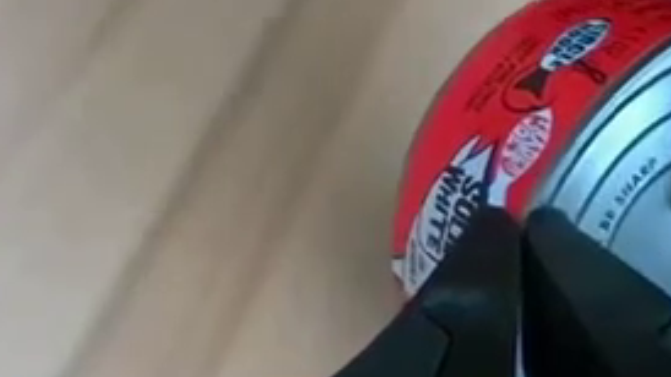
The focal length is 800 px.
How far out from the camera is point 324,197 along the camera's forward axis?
0.584 ft

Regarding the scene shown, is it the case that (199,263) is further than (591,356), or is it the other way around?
(199,263)

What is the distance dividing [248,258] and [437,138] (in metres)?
0.051

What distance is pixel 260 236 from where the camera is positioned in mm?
167

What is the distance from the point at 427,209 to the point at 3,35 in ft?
0.275

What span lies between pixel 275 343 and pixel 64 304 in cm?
4.1

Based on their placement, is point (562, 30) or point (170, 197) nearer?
point (562, 30)

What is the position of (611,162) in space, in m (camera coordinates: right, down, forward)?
(0.043, -0.004, 0.119)

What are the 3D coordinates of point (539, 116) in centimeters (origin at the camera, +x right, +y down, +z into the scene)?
(3.2, -1.1, 11.9)

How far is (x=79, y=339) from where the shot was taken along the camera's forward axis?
5.63 inches

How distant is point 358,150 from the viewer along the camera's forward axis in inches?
7.37

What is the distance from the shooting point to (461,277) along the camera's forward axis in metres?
0.081

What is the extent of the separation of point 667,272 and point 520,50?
0.044m

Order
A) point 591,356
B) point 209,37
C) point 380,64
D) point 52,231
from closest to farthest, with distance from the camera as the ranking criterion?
point 591,356 → point 52,231 → point 209,37 → point 380,64

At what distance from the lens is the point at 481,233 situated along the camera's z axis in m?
0.093

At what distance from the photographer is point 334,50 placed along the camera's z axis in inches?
7.55

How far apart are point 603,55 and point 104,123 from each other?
0.093 metres

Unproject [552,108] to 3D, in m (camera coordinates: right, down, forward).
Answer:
(0.033, -0.012, 0.119)

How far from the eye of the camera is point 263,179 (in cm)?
17.1

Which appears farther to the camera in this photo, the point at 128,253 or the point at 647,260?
the point at 128,253

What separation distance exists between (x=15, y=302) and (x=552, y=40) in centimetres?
9.9

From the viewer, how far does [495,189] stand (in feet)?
0.391

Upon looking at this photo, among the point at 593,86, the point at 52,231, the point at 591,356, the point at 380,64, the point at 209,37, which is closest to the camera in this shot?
the point at 591,356
